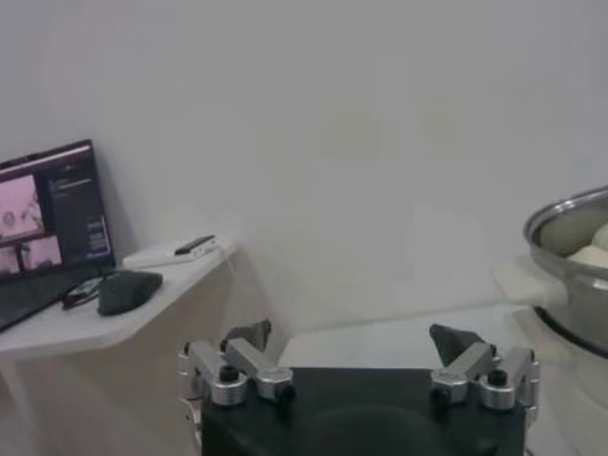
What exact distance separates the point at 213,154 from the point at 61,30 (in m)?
0.37

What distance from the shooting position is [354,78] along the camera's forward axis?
0.67 m

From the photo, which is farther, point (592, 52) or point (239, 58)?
point (239, 58)

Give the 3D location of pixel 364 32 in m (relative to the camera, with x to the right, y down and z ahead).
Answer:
(0.099, -0.315, 0.652)

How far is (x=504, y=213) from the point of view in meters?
0.66

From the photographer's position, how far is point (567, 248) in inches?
16.74

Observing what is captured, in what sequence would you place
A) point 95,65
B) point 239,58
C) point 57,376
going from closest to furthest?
1. point 239,58
2. point 95,65
3. point 57,376

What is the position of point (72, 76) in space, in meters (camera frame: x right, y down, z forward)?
(-0.437, -0.287, 0.804)

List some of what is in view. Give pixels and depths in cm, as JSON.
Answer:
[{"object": "open laptop", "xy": [32, 234], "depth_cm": 86.2}]

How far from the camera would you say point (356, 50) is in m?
0.66

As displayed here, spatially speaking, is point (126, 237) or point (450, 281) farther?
point (126, 237)

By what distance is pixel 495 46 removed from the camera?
0.61 metres

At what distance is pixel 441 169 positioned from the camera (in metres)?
0.67

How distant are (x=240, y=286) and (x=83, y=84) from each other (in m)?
0.48

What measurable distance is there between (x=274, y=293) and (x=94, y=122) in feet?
1.56

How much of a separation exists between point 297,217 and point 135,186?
1.084 ft

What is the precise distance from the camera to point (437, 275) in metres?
0.71

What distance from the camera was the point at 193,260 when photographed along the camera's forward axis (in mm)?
704
